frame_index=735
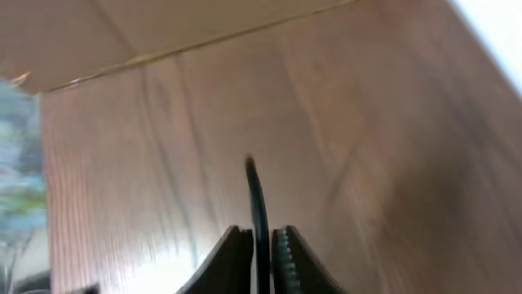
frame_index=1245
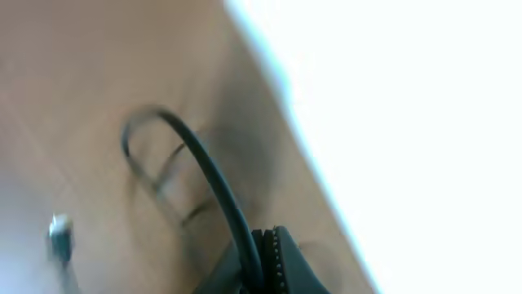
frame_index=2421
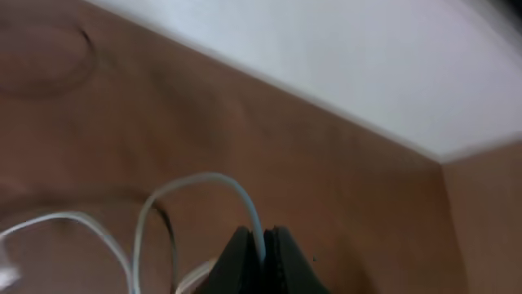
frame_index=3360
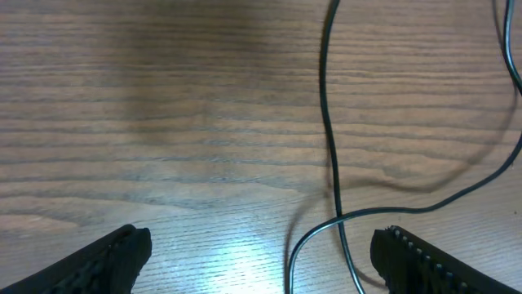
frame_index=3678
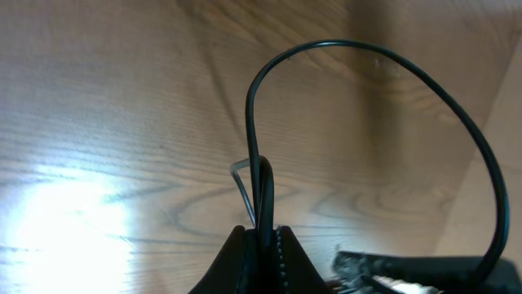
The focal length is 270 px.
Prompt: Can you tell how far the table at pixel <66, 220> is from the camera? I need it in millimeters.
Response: About 256 mm

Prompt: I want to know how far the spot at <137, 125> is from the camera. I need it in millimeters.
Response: About 266 mm

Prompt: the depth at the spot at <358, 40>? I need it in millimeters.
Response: About 390 mm

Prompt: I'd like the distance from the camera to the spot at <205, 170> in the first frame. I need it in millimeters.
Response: About 428 mm

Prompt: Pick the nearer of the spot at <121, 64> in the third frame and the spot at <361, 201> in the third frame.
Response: The spot at <121, 64> in the third frame

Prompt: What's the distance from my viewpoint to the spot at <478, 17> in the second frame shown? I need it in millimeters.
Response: About 252 mm

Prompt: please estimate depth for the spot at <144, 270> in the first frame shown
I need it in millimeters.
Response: About 385 mm

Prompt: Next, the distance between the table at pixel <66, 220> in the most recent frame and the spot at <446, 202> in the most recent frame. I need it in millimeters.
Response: About 862 mm

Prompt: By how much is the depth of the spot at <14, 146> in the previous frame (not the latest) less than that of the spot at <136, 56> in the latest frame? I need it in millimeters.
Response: 79 mm

